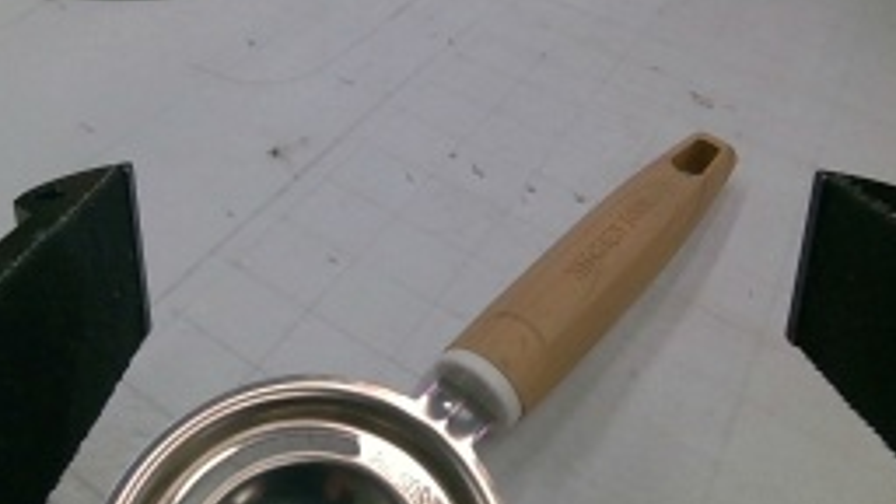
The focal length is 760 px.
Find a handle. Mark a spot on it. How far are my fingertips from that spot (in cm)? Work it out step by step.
Where the fingertips would meet: at (461, 207), depth ≈ 11.2 cm
Handle: at (603, 260), depth ≈ 17.5 cm
Ahead = object depth − fingertip depth = 17.5 − 11.2 = 6.3 cm
Right of the fingertips ≈ 3.9 cm
Down from the fingertips ≈ 1.6 cm
Distance = √(ahead² + right² + down²) = √(6.3² + 3.9² + 1.6²) = 7.6 cm
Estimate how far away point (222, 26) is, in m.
0.27
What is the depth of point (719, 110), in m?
0.26
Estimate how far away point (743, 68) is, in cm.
28.1
